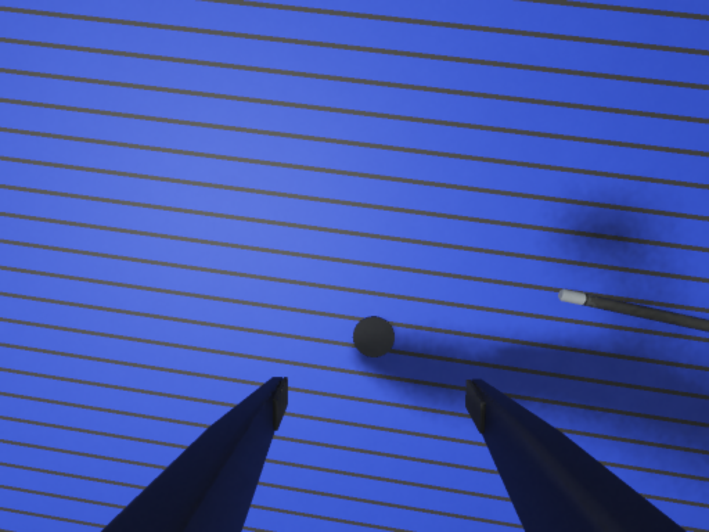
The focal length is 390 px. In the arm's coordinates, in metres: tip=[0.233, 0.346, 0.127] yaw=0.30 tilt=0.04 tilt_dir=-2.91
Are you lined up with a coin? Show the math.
Coin: pixel (373, 337)
Spot straight below the gripper: (377, 340)
Error right in the image ~ -0.003 m
Error up in the image ~ 0.002 m
Image right, in the arm's axes = (cos(yaw), sin(yaw)) = (cos(0.30), sin(0.30)) = (0.955, 0.296)
Image up, in the arm's axes = (-sin(yaw), cos(yaw)) = (-0.296, 0.955)
Move = error right * image right + error up * image up = -0.003 * (0.955, 0.296) + 0.002 * (-0.296, 0.955) = (-0.003, 0.001) m
Target = tip + move = (0.233, 0.346) + (-0.003, 0.001) = (0.230, 0.347) m
Distance to move = sqrt((-0.003)**2 + 0.001**2) = 0.003 m
Lined up (within 0.02 m)? 0.003 < 0.02, so yes
